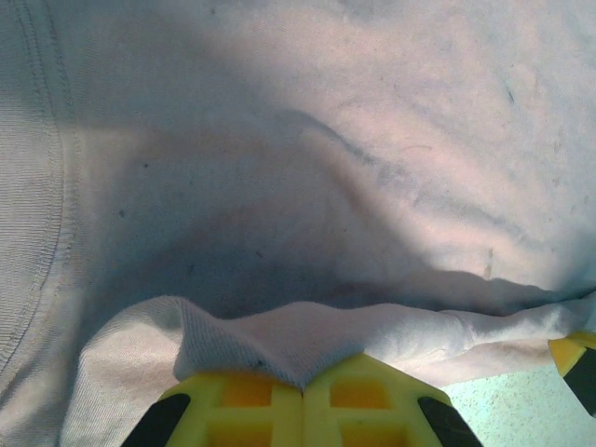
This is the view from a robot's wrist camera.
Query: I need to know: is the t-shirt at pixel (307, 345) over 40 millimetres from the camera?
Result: Yes.
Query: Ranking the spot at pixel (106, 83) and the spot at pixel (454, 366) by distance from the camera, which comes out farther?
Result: spot at pixel (454, 366)
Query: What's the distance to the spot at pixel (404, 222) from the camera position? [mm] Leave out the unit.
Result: 224
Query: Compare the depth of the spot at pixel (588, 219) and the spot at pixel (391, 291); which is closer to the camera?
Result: spot at pixel (391, 291)
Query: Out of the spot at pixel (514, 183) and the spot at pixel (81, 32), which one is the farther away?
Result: spot at pixel (514, 183)
